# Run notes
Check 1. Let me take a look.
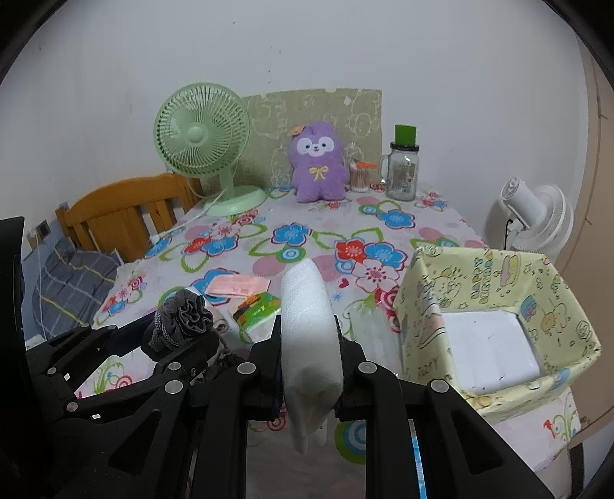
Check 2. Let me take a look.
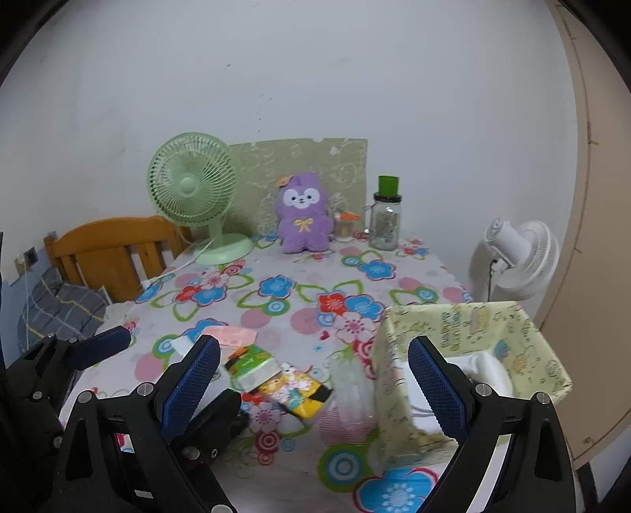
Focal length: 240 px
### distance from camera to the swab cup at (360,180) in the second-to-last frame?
23 in.

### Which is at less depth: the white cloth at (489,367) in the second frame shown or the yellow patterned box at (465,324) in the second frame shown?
The white cloth.

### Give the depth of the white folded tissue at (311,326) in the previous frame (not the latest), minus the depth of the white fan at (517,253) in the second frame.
-19 in.

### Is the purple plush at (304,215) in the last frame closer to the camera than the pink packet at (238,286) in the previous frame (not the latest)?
No.

